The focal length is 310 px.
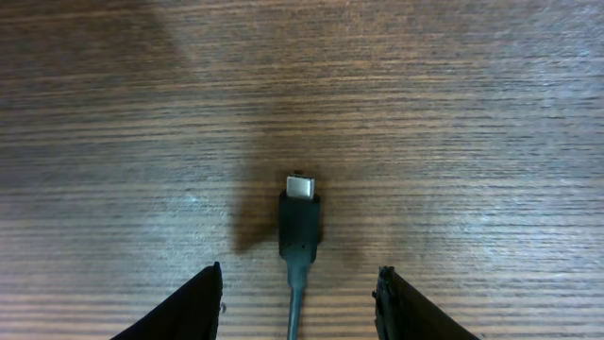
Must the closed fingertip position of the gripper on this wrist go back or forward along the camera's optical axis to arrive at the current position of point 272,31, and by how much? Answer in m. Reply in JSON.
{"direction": "back", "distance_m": 0.018}

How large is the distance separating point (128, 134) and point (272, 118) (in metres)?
0.043

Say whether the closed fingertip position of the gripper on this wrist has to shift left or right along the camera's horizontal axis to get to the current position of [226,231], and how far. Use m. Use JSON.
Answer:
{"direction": "left", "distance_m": 0.024}

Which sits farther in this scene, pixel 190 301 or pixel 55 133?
pixel 55 133

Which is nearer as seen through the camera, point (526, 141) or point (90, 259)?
point (526, 141)

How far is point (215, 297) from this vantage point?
89 millimetres

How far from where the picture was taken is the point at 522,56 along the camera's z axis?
7.6 cm

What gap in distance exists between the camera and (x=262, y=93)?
0.083 meters

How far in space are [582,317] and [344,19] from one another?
0.432ft

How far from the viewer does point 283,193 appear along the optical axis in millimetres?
92

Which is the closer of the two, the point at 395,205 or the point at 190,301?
the point at 190,301

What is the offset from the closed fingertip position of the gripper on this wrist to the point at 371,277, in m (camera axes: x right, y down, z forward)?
(0.025, 0.003, 0.011)

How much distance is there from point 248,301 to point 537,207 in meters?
0.101

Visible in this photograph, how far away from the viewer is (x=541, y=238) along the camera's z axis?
97 millimetres

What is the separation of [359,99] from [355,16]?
0.067 feet

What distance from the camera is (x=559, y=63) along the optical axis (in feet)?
0.250

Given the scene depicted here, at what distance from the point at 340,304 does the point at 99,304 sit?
9.2 centimetres

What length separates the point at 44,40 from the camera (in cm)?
8.0

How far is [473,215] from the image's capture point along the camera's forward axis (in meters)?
0.094

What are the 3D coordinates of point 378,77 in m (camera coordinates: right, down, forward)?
(0.021, -0.024, 0.080)

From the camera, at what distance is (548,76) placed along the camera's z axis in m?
0.078

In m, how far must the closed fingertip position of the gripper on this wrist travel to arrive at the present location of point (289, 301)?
0.023

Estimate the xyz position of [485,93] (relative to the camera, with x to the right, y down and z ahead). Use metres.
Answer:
(0.049, -0.020, 0.080)

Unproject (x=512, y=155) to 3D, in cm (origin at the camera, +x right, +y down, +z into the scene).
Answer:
(6.1, -0.4, 8.6)

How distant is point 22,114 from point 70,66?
23 millimetres
